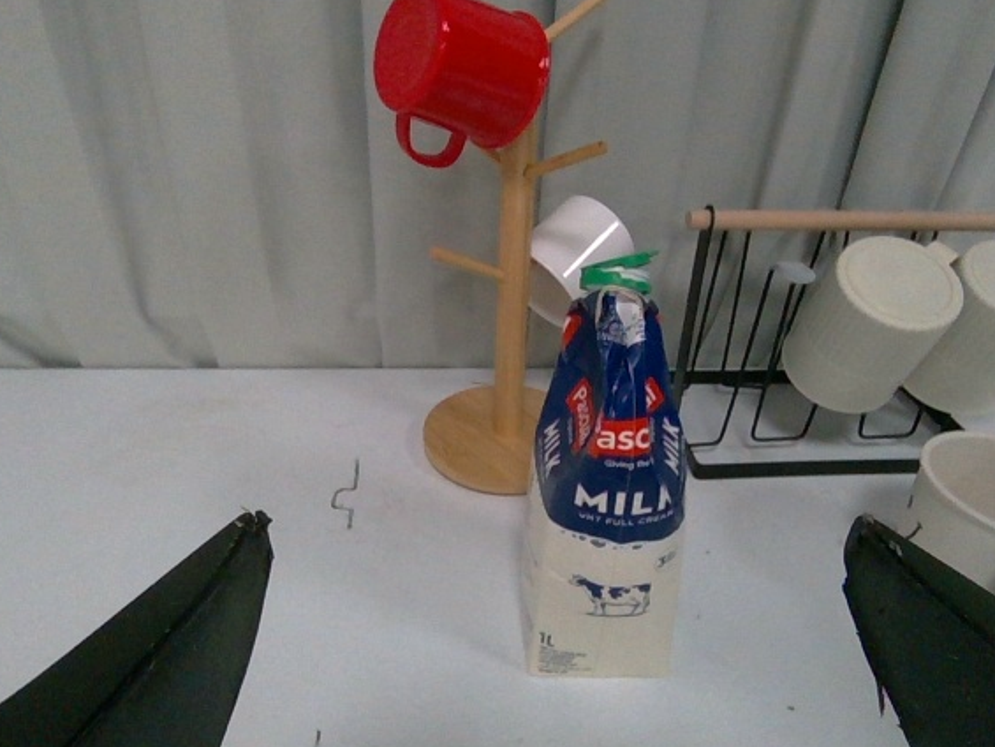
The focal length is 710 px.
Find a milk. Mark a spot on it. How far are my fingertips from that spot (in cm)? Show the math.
Where the fingertips would meet: pixel (542, 520), depth ≈ 10.2 cm
Milk: pixel (610, 485), depth ≈ 28.4 cm
Ahead = object depth - fingertip depth = 28.4 - 10.2 = 18.2 cm
Right of the fingertips ≈ 4.3 cm
Down from the fingertips ≈ 2.4 cm
Distance = sqrt(ahead^2 + right^2 + down^2) = sqrt(18.2^2 + 4.3^2 + 2.4^2) = 18.9 cm
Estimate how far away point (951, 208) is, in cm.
53.7
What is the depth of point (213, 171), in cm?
49.5
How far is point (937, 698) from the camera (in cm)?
8.2
